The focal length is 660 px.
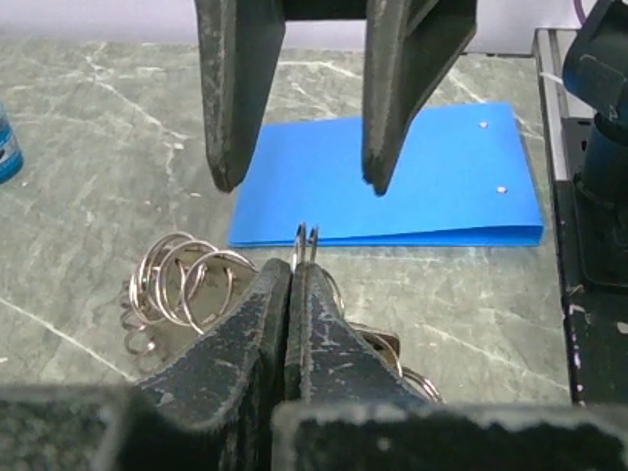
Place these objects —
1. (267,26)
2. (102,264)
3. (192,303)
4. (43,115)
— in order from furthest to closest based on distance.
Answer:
(43,115), (102,264), (192,303), (267,26)

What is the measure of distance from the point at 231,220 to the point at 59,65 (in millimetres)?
353

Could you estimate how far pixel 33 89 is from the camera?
0.687 m

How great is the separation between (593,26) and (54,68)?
55.9 cm

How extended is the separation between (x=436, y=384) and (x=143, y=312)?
0.192 meters

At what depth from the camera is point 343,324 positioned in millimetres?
105

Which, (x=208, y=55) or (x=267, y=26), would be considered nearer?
(x=208, y=55)

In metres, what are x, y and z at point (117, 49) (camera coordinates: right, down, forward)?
(-0.223, -0.212, 0.744)

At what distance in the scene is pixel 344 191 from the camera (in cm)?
51.7

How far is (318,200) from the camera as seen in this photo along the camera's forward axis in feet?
1.685

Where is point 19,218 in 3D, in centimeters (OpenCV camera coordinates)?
(-23.5, -1.4, 53.1)

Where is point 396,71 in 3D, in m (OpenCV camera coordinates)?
(0.018, -0.036, 0.143)

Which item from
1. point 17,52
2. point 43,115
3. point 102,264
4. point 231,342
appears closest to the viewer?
point 231,342

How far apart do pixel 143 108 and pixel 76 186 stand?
0.410 feet

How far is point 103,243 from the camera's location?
503 millimetres

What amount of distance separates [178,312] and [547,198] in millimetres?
290

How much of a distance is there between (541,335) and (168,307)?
0.769 feet

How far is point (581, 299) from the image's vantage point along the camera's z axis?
16.95 inches

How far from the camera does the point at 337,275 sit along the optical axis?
46.2cm

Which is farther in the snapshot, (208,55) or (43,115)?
(43,115)

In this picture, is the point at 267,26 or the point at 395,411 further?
the point at 267,26

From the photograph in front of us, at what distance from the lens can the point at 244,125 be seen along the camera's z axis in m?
0.161

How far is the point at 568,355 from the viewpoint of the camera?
405 millimetres
